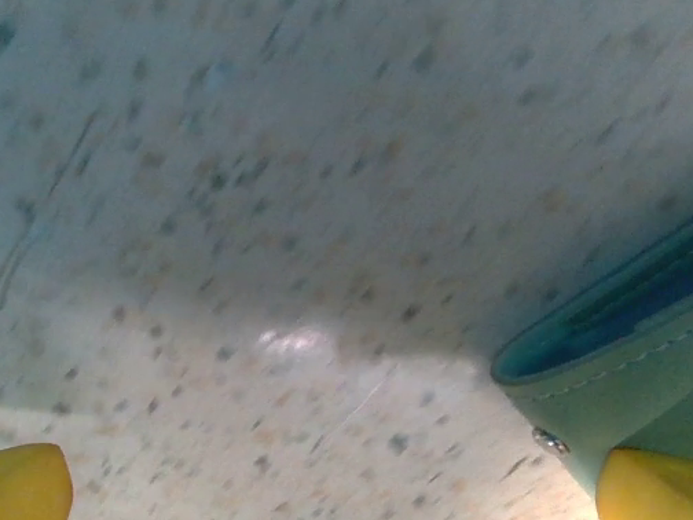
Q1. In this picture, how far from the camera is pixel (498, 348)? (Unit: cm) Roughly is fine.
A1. 10 cm

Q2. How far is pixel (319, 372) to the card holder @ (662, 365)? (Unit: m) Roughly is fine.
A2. 0.06 m

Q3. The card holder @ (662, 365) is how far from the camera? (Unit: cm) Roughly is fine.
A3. 8 cm

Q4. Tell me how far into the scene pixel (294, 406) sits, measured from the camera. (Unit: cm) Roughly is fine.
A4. 10 cm

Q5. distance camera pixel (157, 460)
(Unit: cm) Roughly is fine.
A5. 11 cm

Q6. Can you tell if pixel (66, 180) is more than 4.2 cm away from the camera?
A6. yes

